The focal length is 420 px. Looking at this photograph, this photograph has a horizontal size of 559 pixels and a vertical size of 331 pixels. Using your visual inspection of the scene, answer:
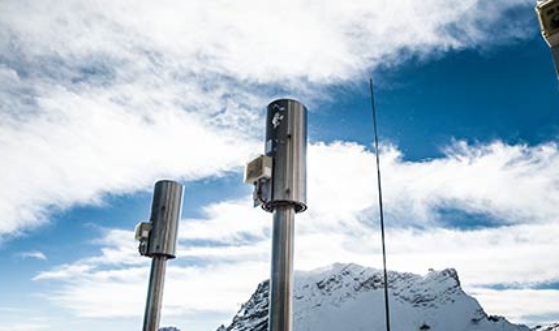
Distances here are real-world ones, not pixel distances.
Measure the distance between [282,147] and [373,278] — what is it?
223ft

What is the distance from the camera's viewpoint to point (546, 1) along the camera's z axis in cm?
244

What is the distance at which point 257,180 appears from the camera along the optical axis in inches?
186

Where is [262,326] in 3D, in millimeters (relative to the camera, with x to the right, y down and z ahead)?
(-2866, 28880, 76500)

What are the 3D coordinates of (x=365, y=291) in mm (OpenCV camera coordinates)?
(13360, 19433, 64574)

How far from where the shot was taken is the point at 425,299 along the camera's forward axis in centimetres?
5805

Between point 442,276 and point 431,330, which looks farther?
point 442,276

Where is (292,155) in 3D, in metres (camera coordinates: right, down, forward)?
(0.16, -0.11, 4.78)

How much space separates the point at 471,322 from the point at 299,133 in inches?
2127

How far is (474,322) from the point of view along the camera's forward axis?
49.6 metres

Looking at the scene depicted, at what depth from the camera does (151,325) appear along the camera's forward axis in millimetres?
6853

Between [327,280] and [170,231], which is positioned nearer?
[170,231]

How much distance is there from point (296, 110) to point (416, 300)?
59.6 metres

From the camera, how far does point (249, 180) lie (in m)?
4.71

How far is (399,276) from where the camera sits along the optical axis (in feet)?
224

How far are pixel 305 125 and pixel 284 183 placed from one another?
0.88 metres

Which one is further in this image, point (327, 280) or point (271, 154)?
point (327, 280)

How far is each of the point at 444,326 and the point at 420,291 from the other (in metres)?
10.9

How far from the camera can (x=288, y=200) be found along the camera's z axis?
15.0 feet

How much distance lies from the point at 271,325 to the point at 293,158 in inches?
69.8

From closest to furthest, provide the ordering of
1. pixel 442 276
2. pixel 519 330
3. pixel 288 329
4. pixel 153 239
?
pixel 288 329, pixel 153 239, pixel 519 330, pixel 442 276

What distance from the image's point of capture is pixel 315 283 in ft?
227

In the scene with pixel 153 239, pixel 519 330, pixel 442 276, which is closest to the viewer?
pixel 153 239
